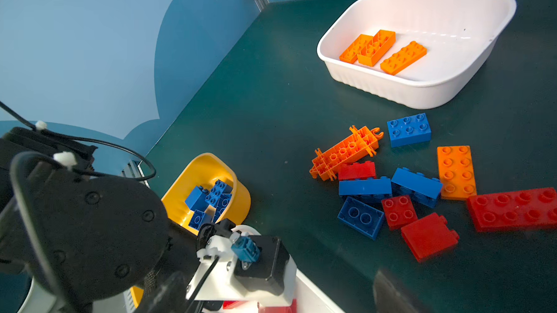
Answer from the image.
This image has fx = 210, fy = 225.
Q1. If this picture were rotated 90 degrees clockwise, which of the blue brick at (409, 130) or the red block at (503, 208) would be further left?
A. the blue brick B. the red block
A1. B

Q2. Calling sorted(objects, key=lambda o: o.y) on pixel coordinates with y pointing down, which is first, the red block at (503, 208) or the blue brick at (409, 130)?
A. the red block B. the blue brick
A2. B

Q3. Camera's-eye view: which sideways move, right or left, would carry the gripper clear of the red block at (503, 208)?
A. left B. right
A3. A

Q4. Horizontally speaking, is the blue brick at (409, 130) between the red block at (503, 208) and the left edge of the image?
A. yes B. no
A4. A

